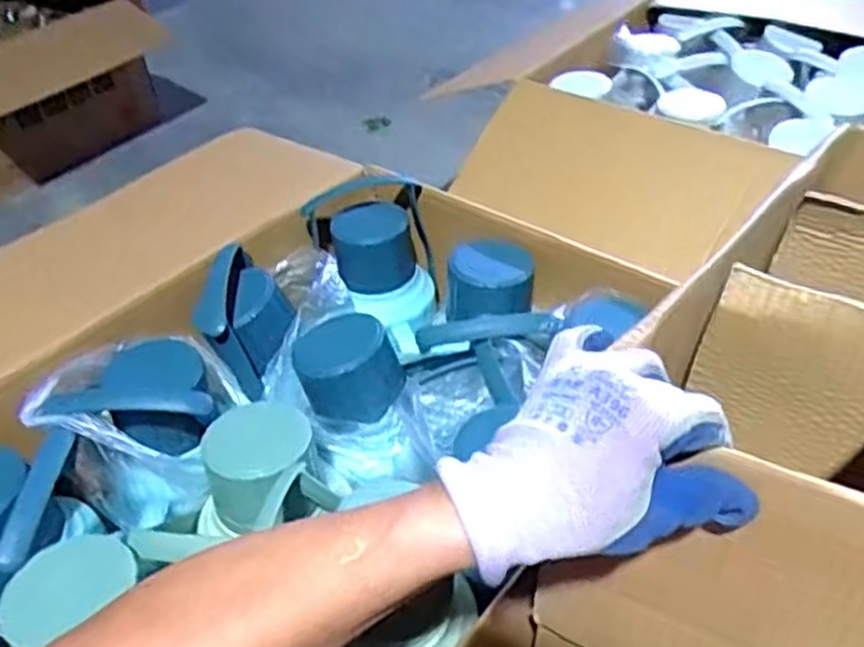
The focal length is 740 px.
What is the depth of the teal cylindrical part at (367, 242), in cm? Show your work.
Edge pixels: (373, 202), (373, 294)
True size ≈ 12.0 cm
Apparent size = 294 − 202 = 92 px
Distance from the camera = focal length × true size ÷ apparent size = 740 × 12.0 ÷ 92 = 96.5 cm
